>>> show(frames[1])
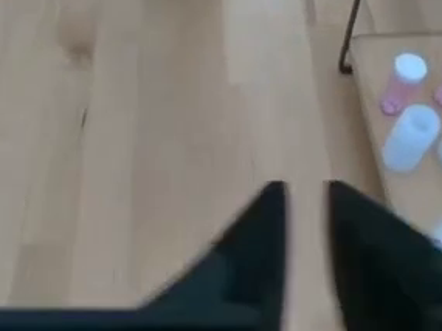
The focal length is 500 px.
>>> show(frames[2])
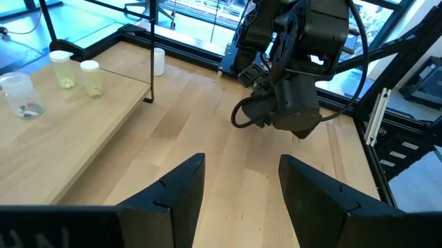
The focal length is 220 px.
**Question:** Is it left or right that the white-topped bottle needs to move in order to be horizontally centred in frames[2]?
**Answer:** right

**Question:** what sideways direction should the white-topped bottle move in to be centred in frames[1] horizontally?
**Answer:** left

